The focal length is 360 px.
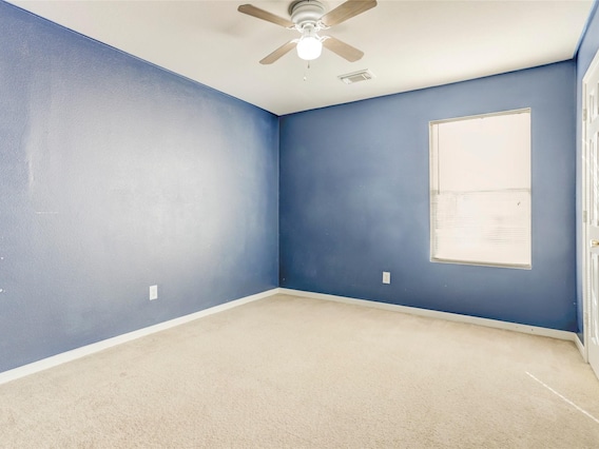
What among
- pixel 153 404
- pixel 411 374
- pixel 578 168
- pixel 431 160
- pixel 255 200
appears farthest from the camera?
pixel 255 200

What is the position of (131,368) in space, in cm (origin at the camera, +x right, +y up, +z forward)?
(-120, -103, 252)

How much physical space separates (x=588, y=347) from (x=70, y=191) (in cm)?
405

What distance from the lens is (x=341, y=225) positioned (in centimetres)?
451

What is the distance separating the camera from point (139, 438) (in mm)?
1725

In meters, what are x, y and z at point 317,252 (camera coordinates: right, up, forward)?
(0.24, -0.37, 4.68)

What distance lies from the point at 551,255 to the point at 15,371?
4380 millimetres

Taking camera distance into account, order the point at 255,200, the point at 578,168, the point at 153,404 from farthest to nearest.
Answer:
the point at 255,200 → the point at 578,168 → the point at 153,404

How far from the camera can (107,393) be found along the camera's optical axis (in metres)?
2.16

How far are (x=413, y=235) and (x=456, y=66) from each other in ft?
5.69

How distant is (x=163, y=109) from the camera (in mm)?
3422

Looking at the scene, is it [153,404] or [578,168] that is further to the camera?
[578,168]

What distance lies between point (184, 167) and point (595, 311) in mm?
3654

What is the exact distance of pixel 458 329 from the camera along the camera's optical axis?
11.3 ft

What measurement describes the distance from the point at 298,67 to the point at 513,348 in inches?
121

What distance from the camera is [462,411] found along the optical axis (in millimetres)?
1994

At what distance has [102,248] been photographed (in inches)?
115

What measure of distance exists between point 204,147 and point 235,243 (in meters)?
1.19

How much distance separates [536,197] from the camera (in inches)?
132

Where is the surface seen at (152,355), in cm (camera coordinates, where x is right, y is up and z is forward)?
(-115, -102, 275)

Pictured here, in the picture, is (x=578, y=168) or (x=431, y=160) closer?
(x=578, y=168)

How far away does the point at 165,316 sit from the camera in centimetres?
344

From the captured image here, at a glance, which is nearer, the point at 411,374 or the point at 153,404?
the point at 153,404
